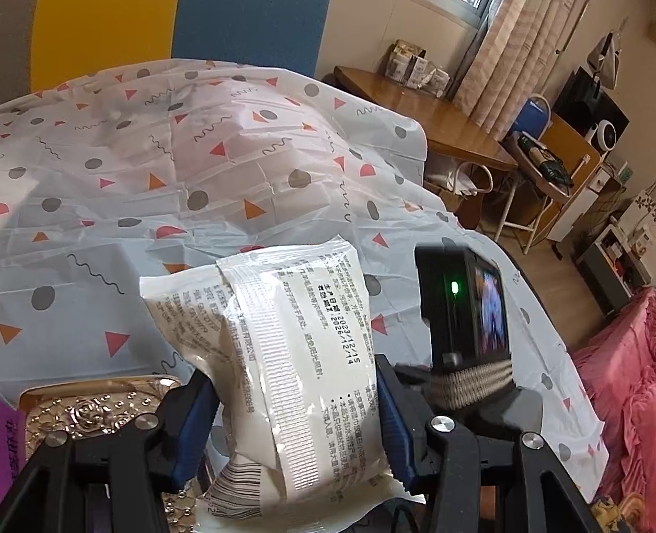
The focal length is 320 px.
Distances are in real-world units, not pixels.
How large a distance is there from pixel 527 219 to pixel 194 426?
2.063 metres

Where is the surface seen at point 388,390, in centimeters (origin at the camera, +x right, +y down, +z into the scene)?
(2.0, 4.0, 9.8)

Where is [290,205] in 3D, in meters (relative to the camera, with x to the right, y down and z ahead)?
(-0.046, -0.077, 0.396)

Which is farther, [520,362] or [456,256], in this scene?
[520,362]

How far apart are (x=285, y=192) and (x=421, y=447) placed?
368 mm

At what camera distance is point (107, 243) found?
0.981 ft

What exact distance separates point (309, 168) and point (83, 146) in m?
0.411

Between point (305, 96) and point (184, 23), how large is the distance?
361 mm

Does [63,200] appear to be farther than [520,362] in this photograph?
No

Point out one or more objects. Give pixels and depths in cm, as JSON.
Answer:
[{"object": "pale cloth", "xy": [191, 182], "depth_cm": 41.6}, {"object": "gold embossed tray", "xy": [97, 411], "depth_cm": 13.0}, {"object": "wooden table", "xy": [421, 114], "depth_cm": 90.5}, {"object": "white plastic packet", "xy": [290, 380], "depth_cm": 9.4}]

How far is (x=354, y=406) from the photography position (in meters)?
0.098

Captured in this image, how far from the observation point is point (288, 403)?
0.091m

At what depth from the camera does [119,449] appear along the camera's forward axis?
0.186 feet

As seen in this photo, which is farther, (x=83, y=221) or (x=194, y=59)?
(x=194, y=59)

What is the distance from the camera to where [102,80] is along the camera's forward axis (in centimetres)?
50.7

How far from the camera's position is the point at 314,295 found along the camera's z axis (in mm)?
107

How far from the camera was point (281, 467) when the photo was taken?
0.085 m

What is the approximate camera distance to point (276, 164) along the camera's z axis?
415 millimetres
